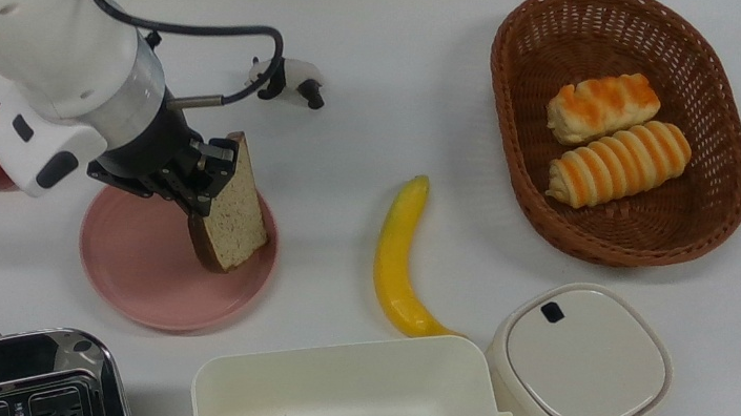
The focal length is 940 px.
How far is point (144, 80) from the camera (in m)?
0.62
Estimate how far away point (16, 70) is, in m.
0.56
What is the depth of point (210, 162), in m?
0.73
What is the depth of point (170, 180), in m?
0.74
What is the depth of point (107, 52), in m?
0.58
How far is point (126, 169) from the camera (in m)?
0.69
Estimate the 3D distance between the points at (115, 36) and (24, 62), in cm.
6.5
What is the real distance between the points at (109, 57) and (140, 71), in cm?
3.1
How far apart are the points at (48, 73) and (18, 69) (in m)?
0.02
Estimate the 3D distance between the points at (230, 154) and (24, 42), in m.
0.23
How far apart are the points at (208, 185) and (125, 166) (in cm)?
9.2
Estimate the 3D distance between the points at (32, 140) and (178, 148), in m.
0.11
